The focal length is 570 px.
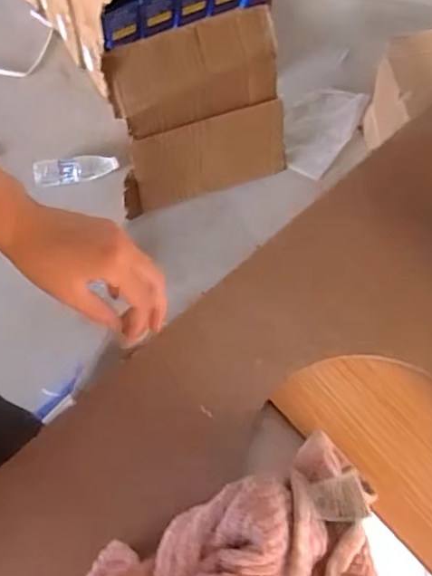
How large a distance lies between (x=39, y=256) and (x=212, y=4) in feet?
3.397

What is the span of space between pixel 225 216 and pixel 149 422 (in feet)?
3.349

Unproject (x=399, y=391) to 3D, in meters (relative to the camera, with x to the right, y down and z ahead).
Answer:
(0.140, 0.079, 0.474)

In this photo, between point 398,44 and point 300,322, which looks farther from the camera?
point 398,44

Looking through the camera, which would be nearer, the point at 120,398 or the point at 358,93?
the point at 120,398

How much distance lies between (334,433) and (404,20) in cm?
158.2

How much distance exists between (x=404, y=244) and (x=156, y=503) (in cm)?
29.1

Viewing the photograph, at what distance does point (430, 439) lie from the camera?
467 millimetres

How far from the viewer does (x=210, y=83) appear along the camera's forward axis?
1284 millimetres

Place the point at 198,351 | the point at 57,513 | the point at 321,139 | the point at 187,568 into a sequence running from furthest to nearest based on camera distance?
the point at 321,139 > the point at 198,351 > the point at 57,513 > the point at 187,568

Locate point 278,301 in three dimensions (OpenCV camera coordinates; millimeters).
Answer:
(48, 9, 484)

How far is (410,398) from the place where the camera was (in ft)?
1.554

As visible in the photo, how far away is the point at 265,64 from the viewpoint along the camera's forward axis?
51.70 inches

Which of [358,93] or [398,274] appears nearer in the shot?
[398,274]

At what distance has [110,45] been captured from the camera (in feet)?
3.840

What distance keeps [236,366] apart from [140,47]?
974 millimetres

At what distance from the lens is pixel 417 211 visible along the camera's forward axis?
51.4cm

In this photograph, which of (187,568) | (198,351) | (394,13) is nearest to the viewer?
(187,568)

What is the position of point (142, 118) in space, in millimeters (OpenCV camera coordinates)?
(-165, -376, 1228)

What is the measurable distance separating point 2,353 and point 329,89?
1117 millimetres

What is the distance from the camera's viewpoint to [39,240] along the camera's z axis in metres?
0.376

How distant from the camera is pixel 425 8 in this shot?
1686 mm

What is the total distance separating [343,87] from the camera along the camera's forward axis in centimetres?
156.0
